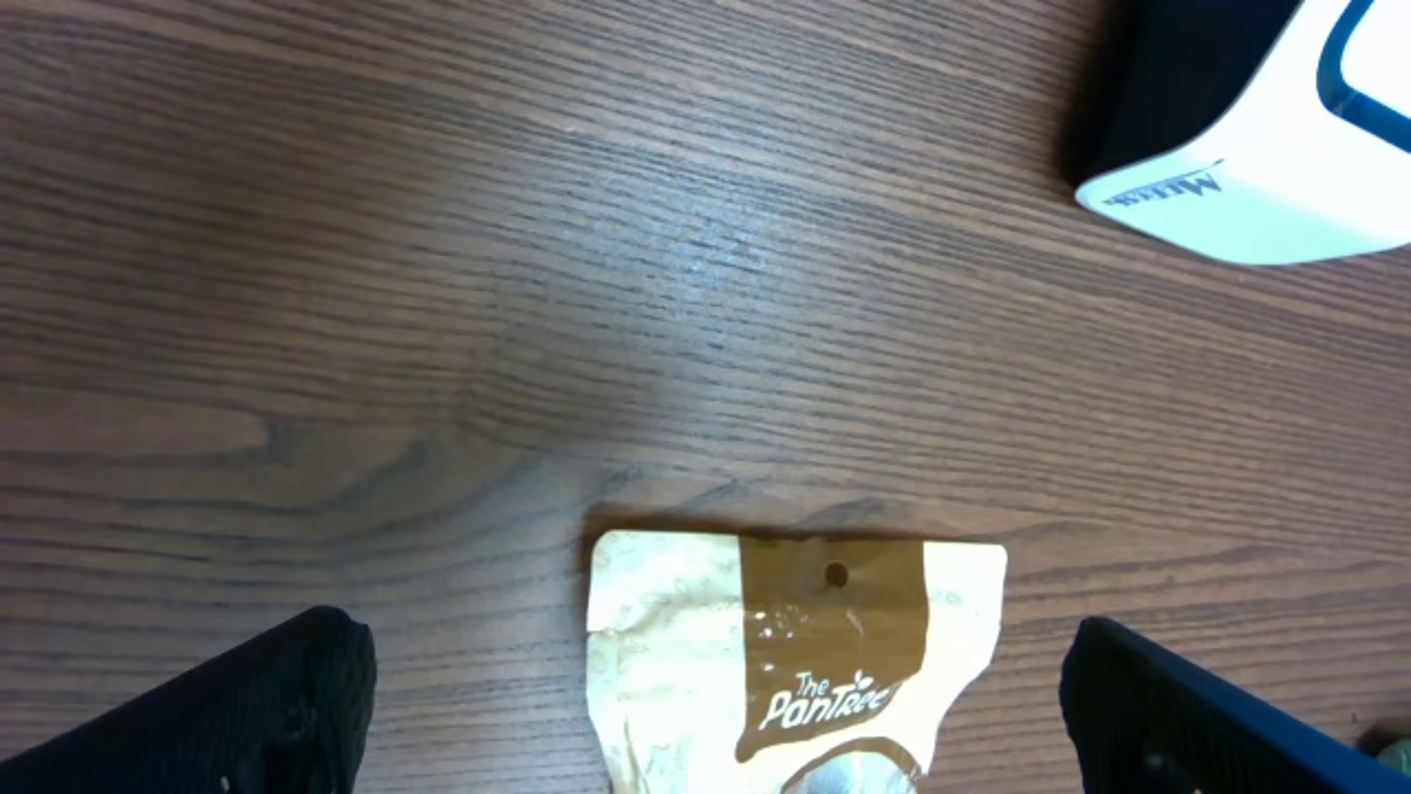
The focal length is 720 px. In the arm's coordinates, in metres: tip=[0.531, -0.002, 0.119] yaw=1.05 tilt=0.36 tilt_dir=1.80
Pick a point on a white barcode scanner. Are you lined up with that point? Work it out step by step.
White barcode scanner: pixel (1242, 155)
Going straight down, the gripper lands at: (592, 427)
Gap right in the image ≈ 0.154 m
Gap up in the image ≈ 0.077 m
Image right, in the arm's axes = (cos(yaw), sin(yaw)) = (cos(1.05), sin(1.05)) = (0.498, 0.867)
Image up, in the arm's axes = (-sin(yaw), cos(yaw)) = (-0.867, 0.498)
Move = gap right * image right + gap up * image up = 0.154 * (0.498, 0.867) + 0.077 * (-0.867, 0.498) = (0.010, 0.172) m
Target = tip + move = (0.531, -0.002) + (0.010, 0.172) = (0.541, 0.170) m
Length of the move = sqrt(0.010^2 + 0.172^2) = 0.172 m
Lined up (within 0.02 m)? 0.172 >= 0.02, so no
